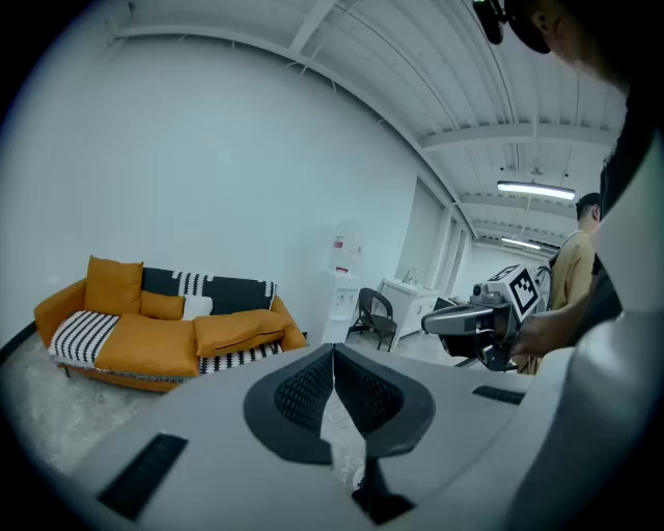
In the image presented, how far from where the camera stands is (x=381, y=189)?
67.71 inches

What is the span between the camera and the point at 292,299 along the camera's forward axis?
146.4cm

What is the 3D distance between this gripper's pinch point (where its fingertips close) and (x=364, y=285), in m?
1.877

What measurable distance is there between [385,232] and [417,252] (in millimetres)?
1272

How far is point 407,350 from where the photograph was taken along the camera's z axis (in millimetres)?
1854

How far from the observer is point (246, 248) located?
115.3 cm

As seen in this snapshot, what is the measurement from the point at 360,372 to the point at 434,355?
2.604 m

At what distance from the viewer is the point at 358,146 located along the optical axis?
4.692ft

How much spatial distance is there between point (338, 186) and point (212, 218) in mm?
1144

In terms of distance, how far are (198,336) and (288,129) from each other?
1.609m

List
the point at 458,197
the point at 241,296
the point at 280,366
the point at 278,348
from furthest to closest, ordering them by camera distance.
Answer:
the point at 458,197 → the point at 241,296 → the point at 278,348 → the point at 280,366

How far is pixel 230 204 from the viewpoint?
3.323ft

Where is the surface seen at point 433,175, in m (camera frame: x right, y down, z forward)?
(1.835, -1.650, 2.305)

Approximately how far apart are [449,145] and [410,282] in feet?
6.751

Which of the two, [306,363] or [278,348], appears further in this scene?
[278,348]

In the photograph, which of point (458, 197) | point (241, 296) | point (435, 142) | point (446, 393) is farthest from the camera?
point (458, 197)

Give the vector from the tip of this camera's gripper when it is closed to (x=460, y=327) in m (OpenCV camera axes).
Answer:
(0.170, 0.030, 0.063)

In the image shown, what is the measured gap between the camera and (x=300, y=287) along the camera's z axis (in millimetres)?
1482

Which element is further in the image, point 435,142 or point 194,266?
point 435,142

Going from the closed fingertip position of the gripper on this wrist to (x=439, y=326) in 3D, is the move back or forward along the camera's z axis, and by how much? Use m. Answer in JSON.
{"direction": "forward", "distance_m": 0.079}

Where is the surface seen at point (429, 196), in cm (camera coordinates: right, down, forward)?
(190.7, -138.0, 262.8)

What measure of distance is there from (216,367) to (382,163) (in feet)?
7.770

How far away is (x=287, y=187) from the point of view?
119.9cm

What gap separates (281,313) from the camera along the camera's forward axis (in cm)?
108.1

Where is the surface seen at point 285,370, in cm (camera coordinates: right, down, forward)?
(-2.3, 5.2, 6.8)

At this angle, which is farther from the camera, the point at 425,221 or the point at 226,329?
the point at 425,221

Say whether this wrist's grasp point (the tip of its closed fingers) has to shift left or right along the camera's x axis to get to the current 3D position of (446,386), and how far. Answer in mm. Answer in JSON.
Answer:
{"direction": "right", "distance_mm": 37}
